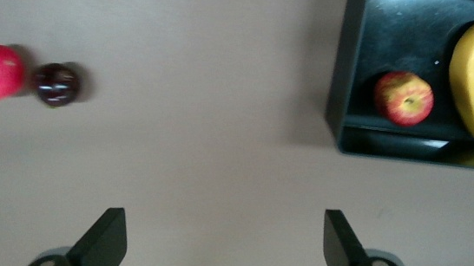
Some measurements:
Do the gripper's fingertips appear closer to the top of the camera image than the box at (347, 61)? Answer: No.
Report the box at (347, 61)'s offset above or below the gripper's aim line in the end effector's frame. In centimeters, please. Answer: The gripper should go 8.7 cm up.
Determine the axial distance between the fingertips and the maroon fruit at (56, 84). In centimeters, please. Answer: Approx. 28.4 cm.
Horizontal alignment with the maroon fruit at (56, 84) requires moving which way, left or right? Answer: Left, I think.
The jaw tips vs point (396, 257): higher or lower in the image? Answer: In the image, the jaw tips appear higher than point (396, 257).
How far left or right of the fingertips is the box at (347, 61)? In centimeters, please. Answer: 13.6 cm right or so.
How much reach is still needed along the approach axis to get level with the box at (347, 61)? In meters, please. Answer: 0.260 m from the fingertips.
